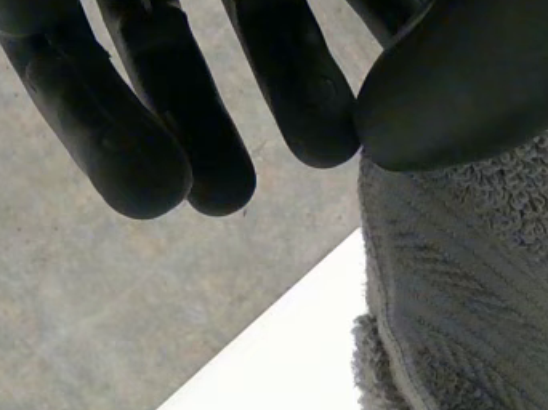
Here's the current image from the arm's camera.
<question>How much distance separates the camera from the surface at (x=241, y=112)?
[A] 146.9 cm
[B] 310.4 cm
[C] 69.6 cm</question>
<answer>[C] 69.6 cm</answer>
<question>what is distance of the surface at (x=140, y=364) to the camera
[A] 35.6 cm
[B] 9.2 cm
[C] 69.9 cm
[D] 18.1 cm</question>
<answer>[C] 69.9 cm</answer>
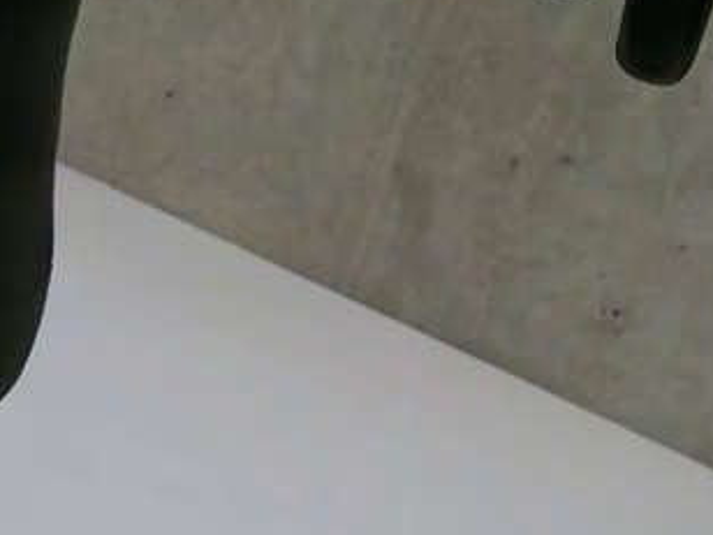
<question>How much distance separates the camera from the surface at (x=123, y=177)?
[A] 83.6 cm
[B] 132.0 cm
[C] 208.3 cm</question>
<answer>[A] 83.6 cm</answer>
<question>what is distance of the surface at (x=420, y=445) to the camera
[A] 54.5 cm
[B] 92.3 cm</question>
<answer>[A] 54.5 cm</answer>
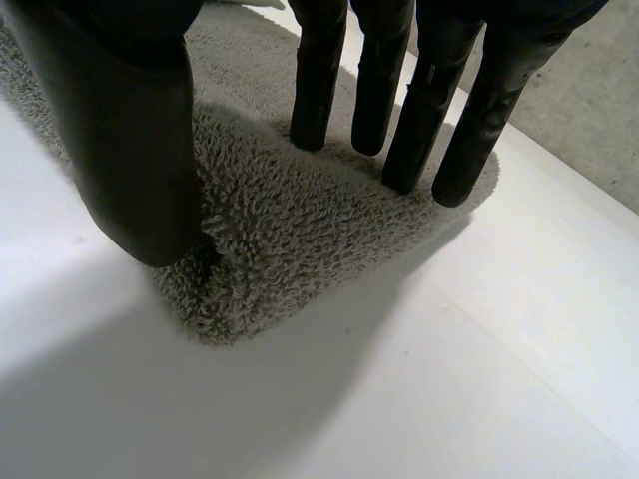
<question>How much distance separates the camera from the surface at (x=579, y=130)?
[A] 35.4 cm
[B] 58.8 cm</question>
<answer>[B] 58.8 cm</answer>
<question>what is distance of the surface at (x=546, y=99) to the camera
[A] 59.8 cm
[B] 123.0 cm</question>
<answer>[A] 59.8 cm</answer>
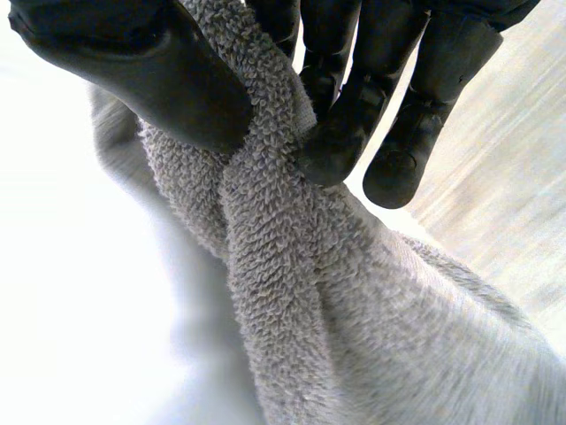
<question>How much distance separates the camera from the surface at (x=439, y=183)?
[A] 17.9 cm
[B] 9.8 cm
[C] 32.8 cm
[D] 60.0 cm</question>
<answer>[D] 60.0 cm</answer>
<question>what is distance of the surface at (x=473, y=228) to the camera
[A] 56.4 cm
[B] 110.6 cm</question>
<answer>[A] 56.4 cm</answer>
